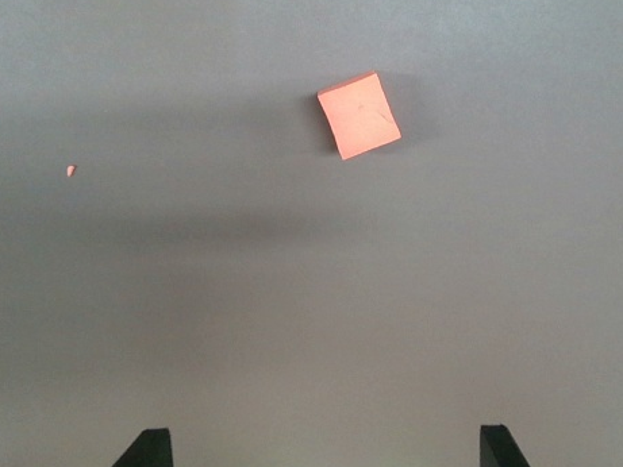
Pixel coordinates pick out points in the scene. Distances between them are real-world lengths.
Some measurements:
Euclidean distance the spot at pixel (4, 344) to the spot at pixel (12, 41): 0.345 m.
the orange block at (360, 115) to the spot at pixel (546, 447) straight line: 0.501 m.
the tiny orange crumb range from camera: 0.574 m.
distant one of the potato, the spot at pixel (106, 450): No potato visible.
